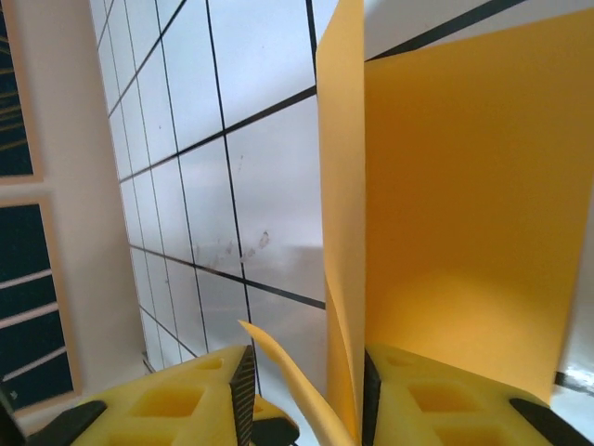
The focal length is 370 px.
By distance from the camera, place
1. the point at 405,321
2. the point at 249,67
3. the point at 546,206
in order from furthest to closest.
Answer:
the point at 249,67 → the point at 405,321 → the point at 546,206

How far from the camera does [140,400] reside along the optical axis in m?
0.07

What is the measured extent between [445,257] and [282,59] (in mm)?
121

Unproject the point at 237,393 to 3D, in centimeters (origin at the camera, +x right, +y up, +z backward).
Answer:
(-1.3, -3.5, -7.7)

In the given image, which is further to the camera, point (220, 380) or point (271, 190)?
point (271, 190)

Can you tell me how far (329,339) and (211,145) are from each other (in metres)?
0.16

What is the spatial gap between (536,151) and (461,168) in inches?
0.83

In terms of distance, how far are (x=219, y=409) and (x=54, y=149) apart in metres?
0.63

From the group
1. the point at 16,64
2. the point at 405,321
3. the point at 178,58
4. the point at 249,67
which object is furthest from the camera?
the point at 16,64

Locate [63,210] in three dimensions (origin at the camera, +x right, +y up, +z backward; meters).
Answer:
(-0.363, 0.026, -0.566)

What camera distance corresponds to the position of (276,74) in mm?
182

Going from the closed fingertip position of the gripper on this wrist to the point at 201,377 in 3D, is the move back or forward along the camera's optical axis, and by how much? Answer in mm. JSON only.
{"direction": "back", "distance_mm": 21}

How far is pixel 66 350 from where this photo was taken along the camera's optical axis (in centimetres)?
57.5

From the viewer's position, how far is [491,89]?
0.327 feet

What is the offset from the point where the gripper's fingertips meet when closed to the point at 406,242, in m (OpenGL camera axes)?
(0.037, 0.029, -0.039)

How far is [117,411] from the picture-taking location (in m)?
0.06

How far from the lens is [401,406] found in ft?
0.20

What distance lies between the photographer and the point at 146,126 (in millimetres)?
396

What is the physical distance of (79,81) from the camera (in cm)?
57.1

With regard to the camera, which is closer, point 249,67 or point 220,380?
point 220,380

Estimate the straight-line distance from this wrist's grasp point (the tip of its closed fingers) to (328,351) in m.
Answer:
0.10

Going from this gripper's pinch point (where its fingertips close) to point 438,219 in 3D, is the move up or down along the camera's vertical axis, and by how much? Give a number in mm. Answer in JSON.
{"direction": "up", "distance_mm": 37}

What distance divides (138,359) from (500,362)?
65.1 centimetres

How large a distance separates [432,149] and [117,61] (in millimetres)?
470

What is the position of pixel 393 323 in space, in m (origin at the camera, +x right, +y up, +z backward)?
(0.038, -0.038, -0.143)

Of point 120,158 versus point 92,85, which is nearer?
point 120,158

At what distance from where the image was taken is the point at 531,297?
0.327 feet
